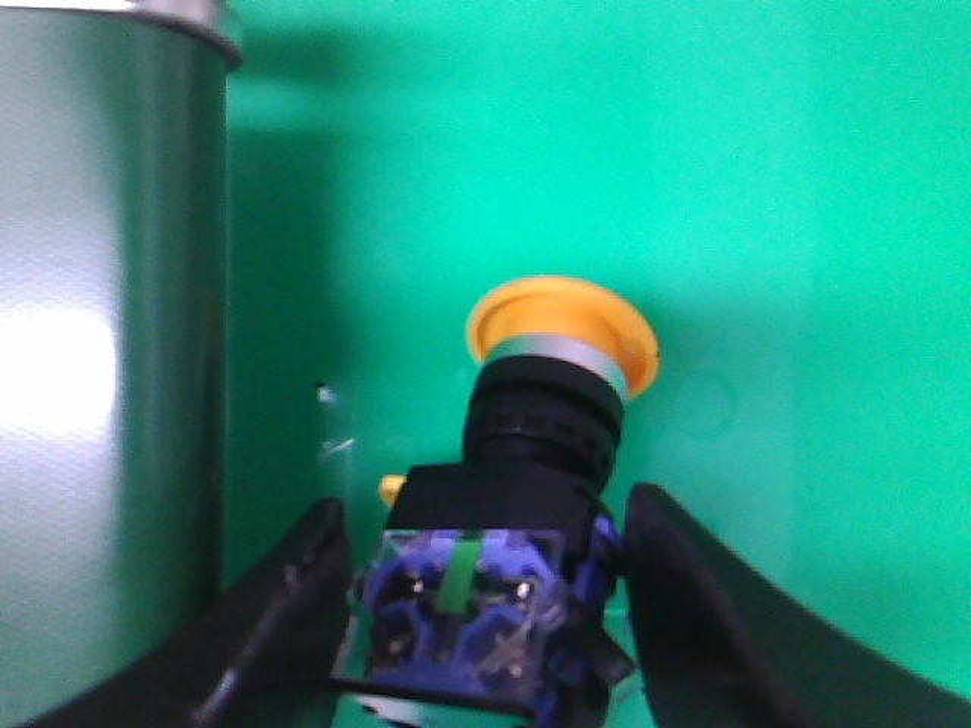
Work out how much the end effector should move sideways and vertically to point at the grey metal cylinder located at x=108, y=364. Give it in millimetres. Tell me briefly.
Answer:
About 53 millimeters left and 33 millimeters up.
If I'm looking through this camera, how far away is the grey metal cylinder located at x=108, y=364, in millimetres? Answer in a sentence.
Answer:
The grey metal cylinder located at x=108, y=364 sits about 102 millimeters away.
